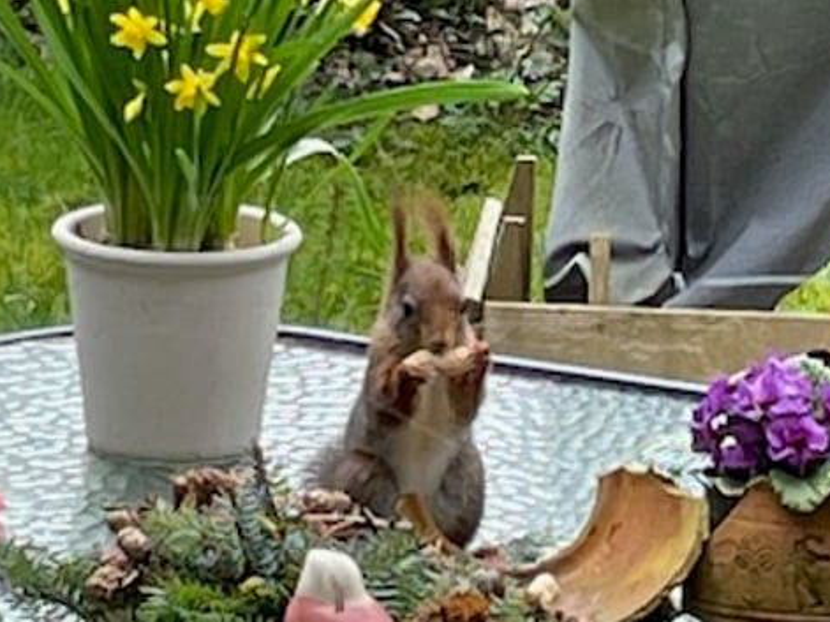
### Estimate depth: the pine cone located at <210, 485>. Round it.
1.9 meters

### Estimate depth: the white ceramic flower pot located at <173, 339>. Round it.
2.1 meters

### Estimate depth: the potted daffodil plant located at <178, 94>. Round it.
2.2 meters

